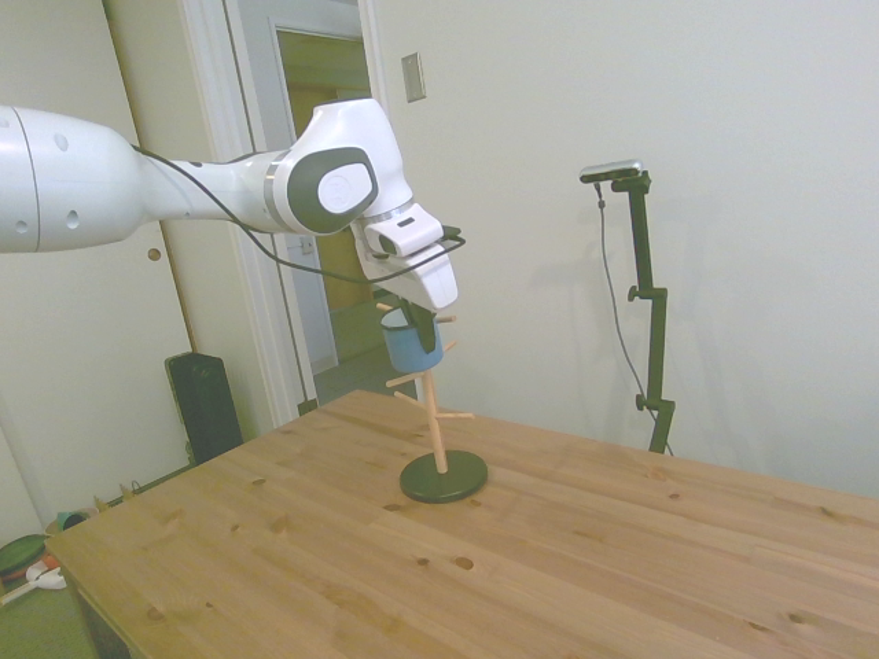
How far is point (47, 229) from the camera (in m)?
0.407
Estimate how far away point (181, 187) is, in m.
0.572
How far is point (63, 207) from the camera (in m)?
0.404
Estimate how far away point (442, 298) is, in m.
0.649
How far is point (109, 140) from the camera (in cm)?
42.9
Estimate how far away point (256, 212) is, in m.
0.614
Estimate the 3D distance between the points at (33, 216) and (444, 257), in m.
0.388
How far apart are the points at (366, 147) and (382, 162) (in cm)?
2.6
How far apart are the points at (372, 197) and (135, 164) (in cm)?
23.6
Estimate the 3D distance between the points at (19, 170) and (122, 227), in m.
0.079
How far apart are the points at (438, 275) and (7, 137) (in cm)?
40.4
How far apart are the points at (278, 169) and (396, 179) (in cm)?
13.9
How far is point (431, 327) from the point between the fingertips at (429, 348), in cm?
3.8
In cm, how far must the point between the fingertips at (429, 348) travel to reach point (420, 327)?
4.8
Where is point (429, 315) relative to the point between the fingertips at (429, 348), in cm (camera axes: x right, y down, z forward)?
0.1, -4.7, -3.7
